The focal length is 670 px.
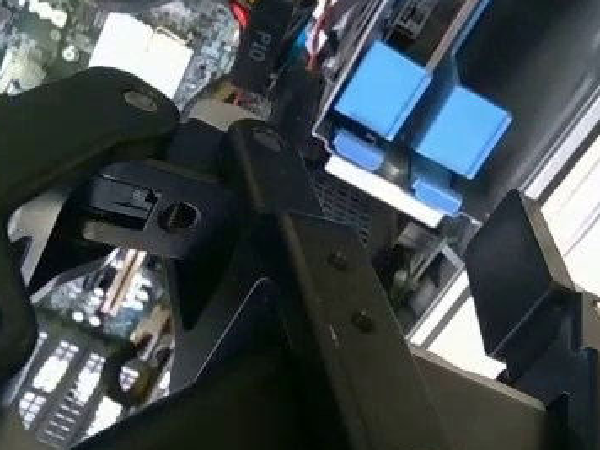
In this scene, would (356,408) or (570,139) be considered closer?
(356,408)

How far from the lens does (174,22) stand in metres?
0.34

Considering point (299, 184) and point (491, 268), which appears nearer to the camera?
point (299, 184)

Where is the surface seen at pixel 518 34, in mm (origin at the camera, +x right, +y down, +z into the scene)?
(100, -88, 293)

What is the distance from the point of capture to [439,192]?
0.22 m

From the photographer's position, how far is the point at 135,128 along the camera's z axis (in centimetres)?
10.3

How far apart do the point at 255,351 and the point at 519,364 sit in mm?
61

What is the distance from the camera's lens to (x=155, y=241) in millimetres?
114

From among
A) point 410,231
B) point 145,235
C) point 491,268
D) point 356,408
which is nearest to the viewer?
point 356,408

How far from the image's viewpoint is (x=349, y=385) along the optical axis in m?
0.07

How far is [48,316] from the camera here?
451 millimetres

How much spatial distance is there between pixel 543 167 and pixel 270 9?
0.11m

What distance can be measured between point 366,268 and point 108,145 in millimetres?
40

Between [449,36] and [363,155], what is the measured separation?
0.05 metres

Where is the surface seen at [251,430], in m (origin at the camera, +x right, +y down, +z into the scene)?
(-0.005, 0.021, 0.072)

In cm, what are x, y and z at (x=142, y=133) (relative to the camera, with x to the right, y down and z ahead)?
(-2.3, -1.4, 10.3)

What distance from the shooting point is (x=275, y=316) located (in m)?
0.09

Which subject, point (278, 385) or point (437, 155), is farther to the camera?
point (437, 155)

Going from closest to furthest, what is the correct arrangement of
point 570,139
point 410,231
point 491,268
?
point 491,268 → point 570,139 → point 410,231

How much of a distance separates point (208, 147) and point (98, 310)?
0.35 m

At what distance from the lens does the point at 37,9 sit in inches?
13.80

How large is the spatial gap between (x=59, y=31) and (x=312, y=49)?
0.15 m

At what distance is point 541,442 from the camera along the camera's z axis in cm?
8.7
